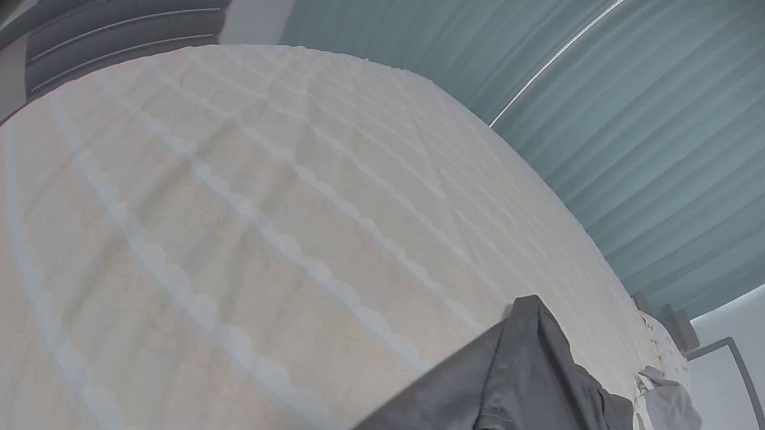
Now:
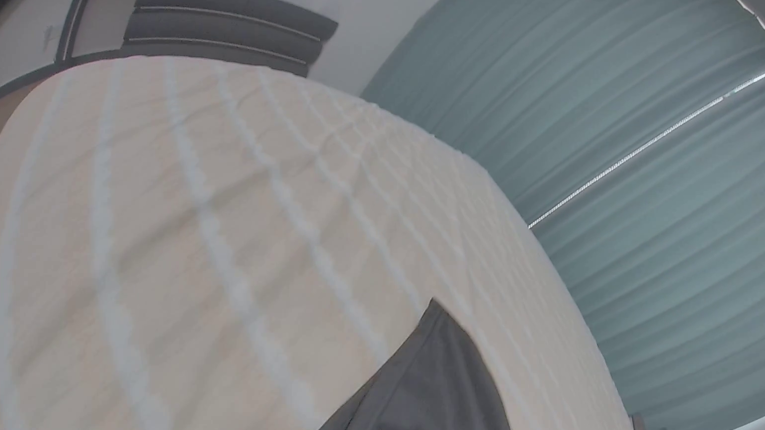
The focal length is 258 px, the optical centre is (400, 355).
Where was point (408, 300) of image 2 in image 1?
[387, 193]
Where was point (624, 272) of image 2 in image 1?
[597, 153]
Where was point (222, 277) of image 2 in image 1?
[228, 201]
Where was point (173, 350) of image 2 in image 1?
[206, 258]
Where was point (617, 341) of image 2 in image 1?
[604, 223]
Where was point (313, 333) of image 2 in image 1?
[315, 225]
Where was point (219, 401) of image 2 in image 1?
[255, 285]
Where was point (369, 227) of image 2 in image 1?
[335, 144]
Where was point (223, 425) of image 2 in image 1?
[264, 300]
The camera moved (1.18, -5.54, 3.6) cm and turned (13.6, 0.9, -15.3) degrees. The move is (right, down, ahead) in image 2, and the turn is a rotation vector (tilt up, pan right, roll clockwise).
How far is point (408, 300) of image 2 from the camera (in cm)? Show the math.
Match in image 1: (387, 193)
Lens distortion: too large to triangulate
Depth ~ 24.3 cm
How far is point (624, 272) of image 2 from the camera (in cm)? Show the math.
Match in image 1: (597, 153)
Lens distortion: too large to triangulate
Depth ~ 105.2 cm
